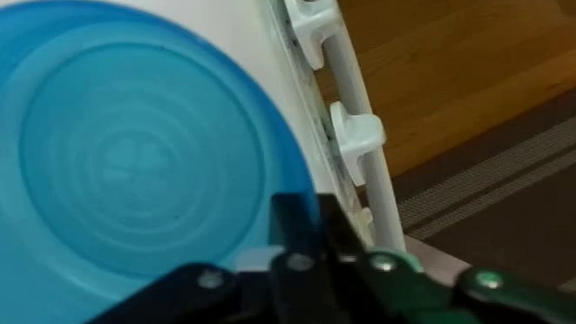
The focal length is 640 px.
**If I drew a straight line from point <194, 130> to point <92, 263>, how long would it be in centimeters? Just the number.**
5.4

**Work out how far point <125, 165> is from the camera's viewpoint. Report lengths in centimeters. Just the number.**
19.1

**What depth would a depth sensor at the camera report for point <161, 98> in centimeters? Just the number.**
18.5

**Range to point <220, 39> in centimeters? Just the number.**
29.5

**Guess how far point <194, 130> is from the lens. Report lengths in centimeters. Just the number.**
18.9

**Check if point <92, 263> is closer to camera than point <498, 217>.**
Yes

